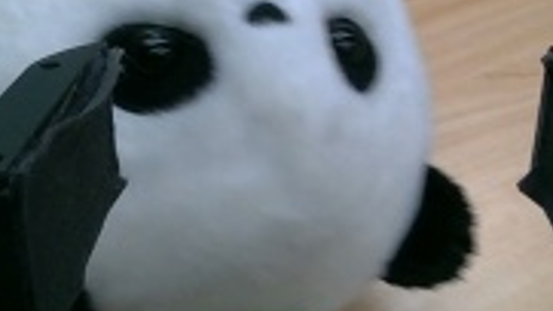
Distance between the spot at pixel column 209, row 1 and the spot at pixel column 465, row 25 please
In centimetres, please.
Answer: 19.8
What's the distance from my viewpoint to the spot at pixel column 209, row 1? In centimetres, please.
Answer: 14.1
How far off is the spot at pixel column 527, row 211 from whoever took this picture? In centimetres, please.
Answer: 25.1
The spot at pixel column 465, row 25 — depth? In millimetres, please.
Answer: 307
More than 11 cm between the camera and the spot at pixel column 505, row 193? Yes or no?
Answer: Yes
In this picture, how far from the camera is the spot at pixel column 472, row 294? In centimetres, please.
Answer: 22.9
